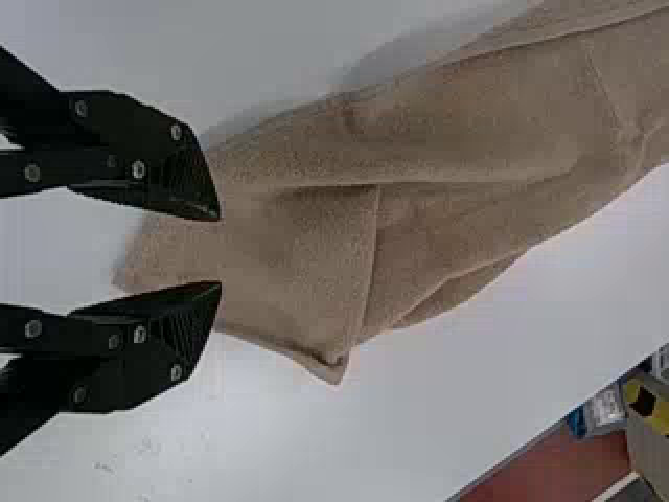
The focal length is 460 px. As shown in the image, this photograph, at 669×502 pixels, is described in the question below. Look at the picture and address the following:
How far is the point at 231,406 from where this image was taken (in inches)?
14.81

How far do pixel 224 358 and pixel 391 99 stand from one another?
22.8cm

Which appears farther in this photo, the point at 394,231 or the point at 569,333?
the point at 569,333

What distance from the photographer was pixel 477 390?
46.1 cm

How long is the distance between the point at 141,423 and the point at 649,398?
2.299m

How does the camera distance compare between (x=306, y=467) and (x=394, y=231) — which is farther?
(x=306, y=467)

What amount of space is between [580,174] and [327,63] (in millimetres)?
227

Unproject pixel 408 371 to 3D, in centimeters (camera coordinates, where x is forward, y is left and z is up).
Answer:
(42.0, -7.0, -11.2)

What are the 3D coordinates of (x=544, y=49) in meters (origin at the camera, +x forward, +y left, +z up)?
(0.323, -0.156, 0.150)

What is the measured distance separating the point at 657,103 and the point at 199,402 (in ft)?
1.493

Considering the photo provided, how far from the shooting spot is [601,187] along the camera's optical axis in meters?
0.359

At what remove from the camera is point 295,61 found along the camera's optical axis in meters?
0.285

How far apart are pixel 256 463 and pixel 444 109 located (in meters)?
0.338

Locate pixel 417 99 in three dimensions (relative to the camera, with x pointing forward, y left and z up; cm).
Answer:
(31.3, -5.8, 10.6)

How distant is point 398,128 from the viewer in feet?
1.037

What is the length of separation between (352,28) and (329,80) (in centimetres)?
3.5

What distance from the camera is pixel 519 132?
0.337m

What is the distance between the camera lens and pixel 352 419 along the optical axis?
423 mm

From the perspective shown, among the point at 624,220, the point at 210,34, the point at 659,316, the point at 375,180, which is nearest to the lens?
the point at 210,34

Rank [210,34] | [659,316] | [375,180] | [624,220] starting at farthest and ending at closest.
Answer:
[659,316]
[624,220]
[375,180]
[210,34]

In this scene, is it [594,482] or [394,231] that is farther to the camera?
[594,482]

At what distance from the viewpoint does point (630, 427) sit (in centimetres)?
213.8

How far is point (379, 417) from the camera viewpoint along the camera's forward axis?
1.420 feet
